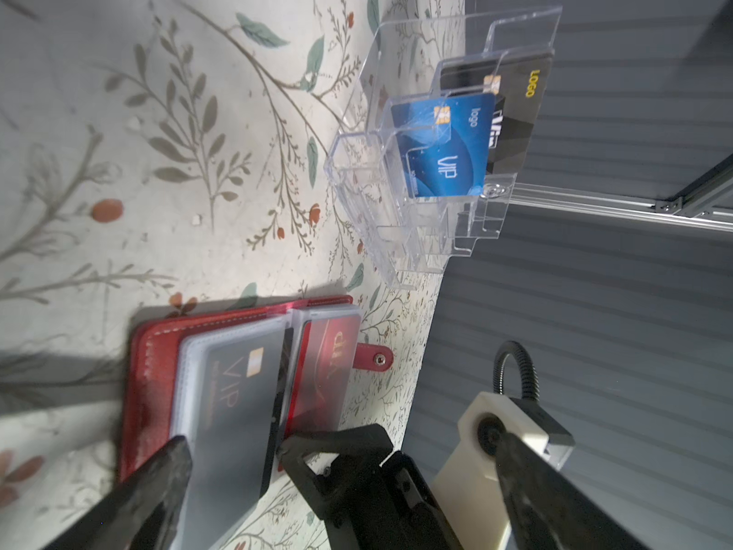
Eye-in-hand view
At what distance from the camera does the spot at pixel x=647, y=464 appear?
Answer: approximately 0.660 meters
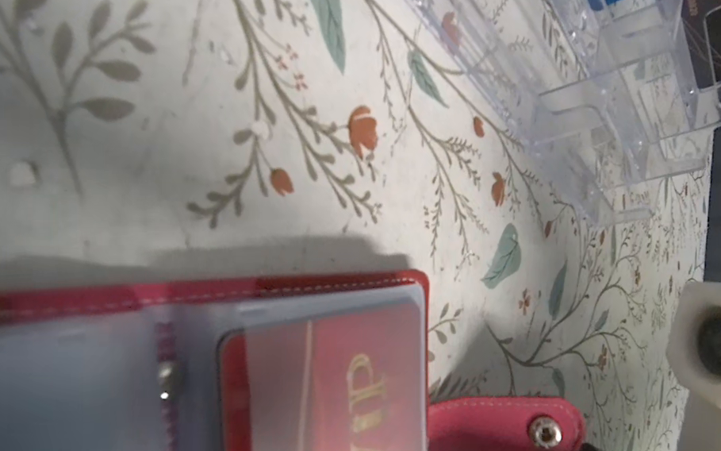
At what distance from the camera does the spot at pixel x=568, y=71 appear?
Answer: approximately 0.253 meters
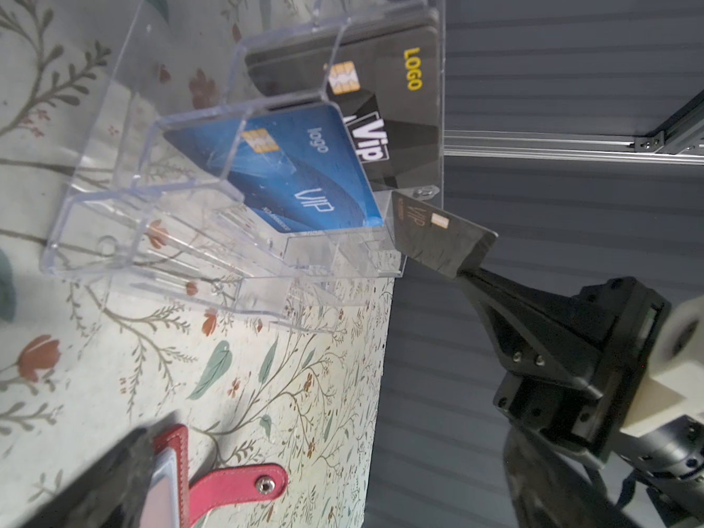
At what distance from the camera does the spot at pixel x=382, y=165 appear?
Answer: approximately 0.149 meters
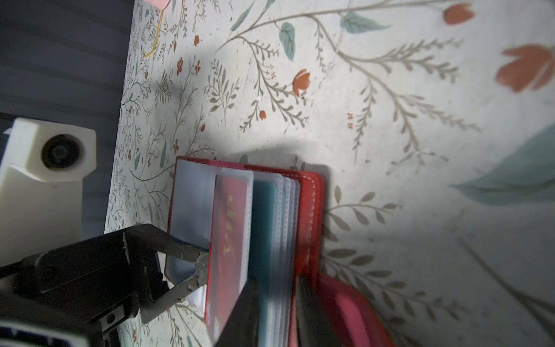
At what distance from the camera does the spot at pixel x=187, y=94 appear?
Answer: approximately 0.209 meters
